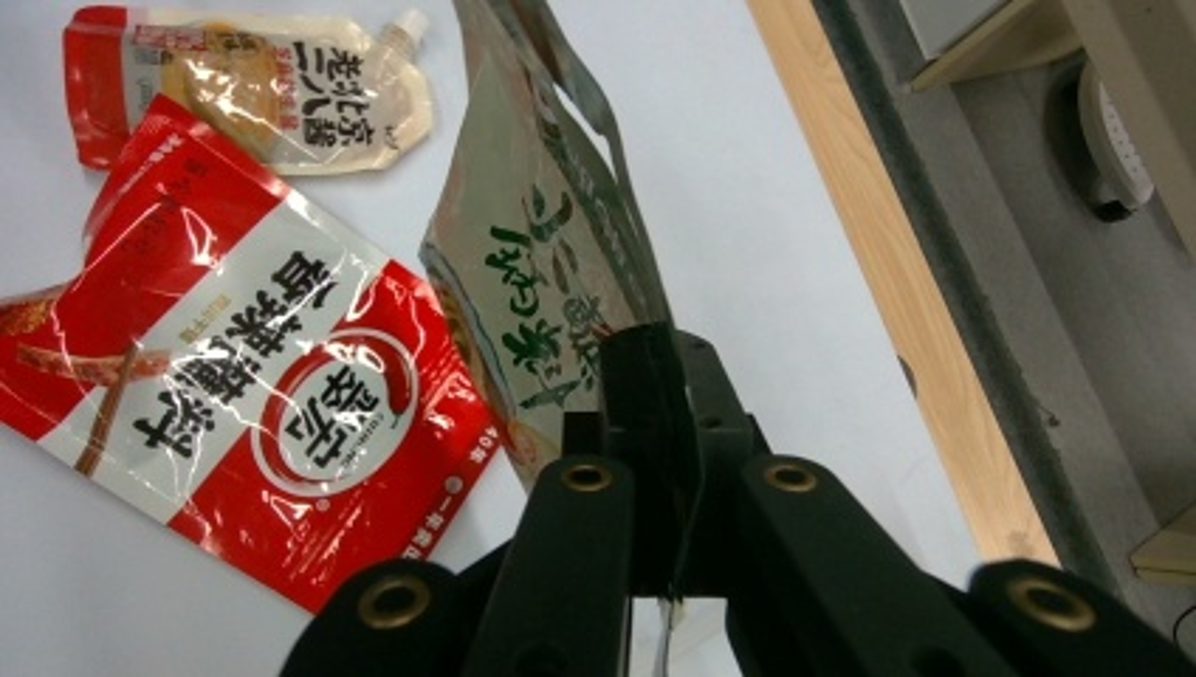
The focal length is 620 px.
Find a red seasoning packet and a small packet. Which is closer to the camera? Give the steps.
Red seasoning packet: at (235, 373), depth ≈ 28.0 cm
Small packet: at (314, 91), depth ≈ 31.8 cm
Comparison: 28.0 < 31.8
Closer: red seasoning packet
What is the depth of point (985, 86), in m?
1.508
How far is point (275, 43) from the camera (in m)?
0.316
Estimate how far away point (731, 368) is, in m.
0.374
